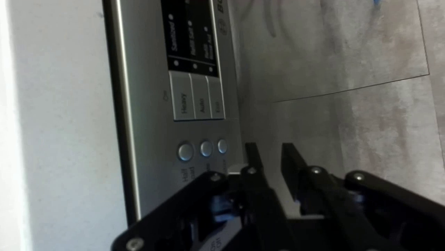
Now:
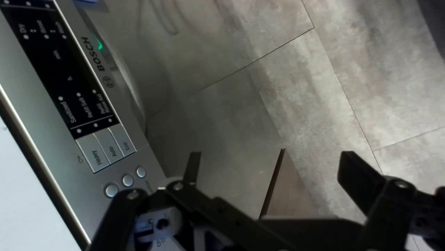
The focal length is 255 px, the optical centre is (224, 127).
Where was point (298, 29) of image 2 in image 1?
[407, 71]
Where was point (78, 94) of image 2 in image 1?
[190, 23]
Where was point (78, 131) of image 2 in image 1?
[175, 63]
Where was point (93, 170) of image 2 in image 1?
[174, 116]
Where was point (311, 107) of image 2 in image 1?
[393, 162]
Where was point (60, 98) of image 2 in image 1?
[170, 16]
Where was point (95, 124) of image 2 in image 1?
[194, 65]
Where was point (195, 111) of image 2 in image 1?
[259, 122]
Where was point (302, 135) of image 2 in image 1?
hidden
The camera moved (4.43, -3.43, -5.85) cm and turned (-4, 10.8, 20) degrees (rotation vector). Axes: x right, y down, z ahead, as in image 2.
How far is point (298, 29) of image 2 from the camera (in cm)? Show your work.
Match in image 1: (407, 71)
Lens distortion: small
Corrected for the turn = (407, 71) rotated by (4, -10.8, -20) degrees = (317, 11)
Parallax in x = 317 - 298 = 19 px
Pixels from centre = 317 - 224 = 93 px
Depth = (focal length * move right - pixels from centre * move ahead) / parallax = (255 * 4.43 - 93 * (-5.85)) / 19 = (1129.65 - (-544.05)) / 19 = 1673.7 / 19 = 88.1 cm
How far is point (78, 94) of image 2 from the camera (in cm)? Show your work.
Match in image 1: (190, 23)
Lens distortion: small
Corrected for the turn = (190, 23) rotated by (4, -10.8, -20) degrees = (98, 24)
Parallax in y = 24 - 94 = -70 px
Pixels from centre = 24 - 127 = -103 px
Depth = (focal length * move down - pixels from centre * move ahead) / parallax = (255 * (-3.43) - (-103) * (-5.85)) / (-70) = (-874.65 - 602.55) / (-70) = -1477.2 / (-70) = 21.1 cm
